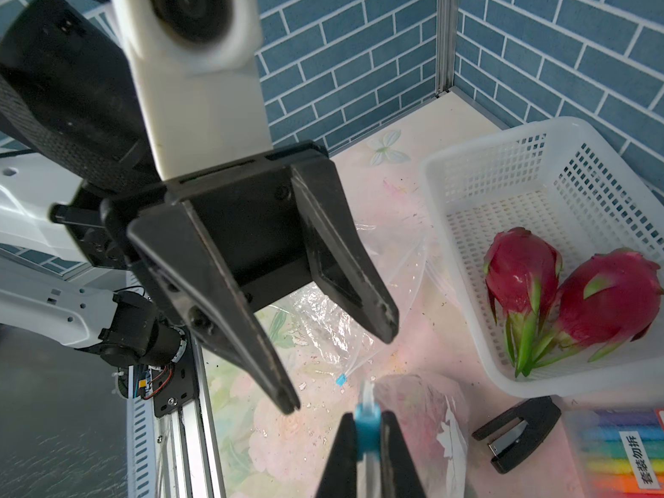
**How far back from the lens is pixel (608, 457)?**
Roughly 290 mm

**Give me the range from the camera to pixel (642, 197).**
Roughly 328 mm

**For this image, determine the depth of pixel (139, 427).**
Roughly 484 mm

**Judge whether pixel (494, 207) lies more than 700 mm away from the camera.**
No

**Farther one, pixel (585, 259) or pixel (289, 111)?**
Pixel (289, 111)

**Estimate the distance that separates pixel (52, 177) and pixel (585, 259).**
Roughly 602 mm

